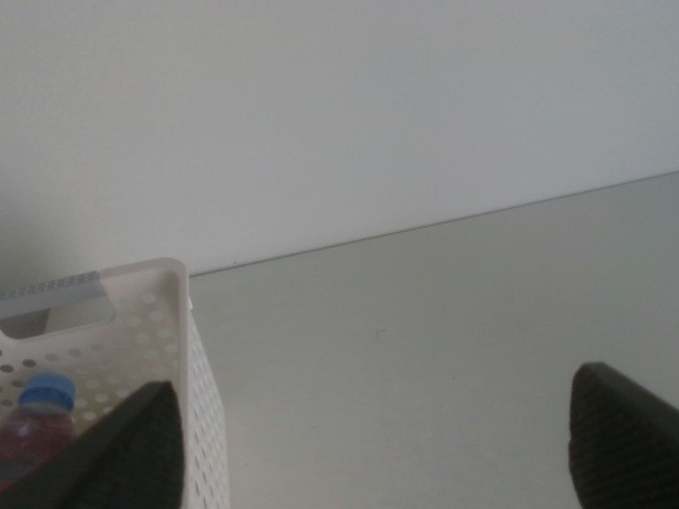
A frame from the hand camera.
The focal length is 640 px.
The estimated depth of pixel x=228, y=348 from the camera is 55cm.
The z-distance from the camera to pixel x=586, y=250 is 57cm.
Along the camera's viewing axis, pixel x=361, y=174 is 57cm out.
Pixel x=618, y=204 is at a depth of 60cm.
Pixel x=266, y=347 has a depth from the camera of 55cm.
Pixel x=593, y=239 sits 58cm from the camera.
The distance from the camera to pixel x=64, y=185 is 54cm.
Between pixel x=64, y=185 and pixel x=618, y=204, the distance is 50cm.
